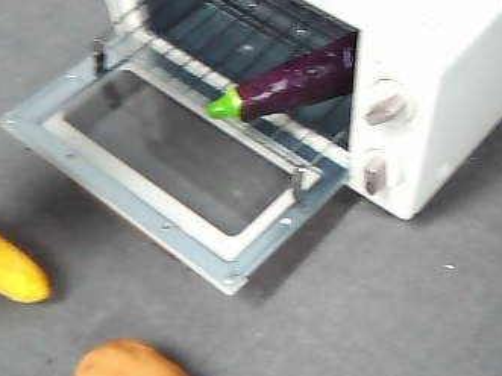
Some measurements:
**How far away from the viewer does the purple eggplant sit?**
It's roughly 55.9 cm from the lens.

